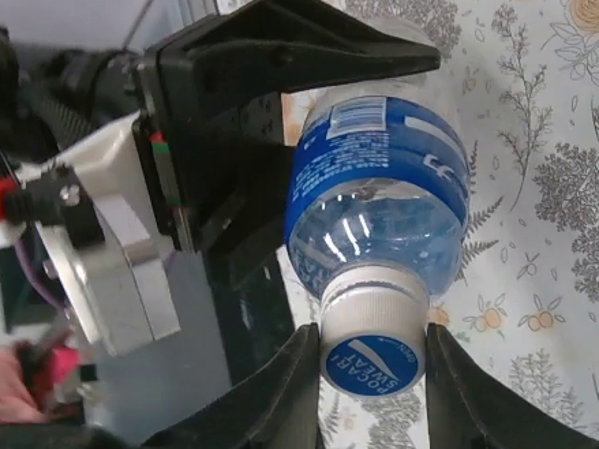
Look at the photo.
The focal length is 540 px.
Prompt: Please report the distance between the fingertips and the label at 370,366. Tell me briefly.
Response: approx 0.015 meters

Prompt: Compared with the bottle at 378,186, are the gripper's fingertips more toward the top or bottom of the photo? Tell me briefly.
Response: The gripper's fingertips are nearer the bottom of the photo than the bottle at 378,186.

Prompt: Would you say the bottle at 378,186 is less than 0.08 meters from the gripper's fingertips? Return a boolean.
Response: True

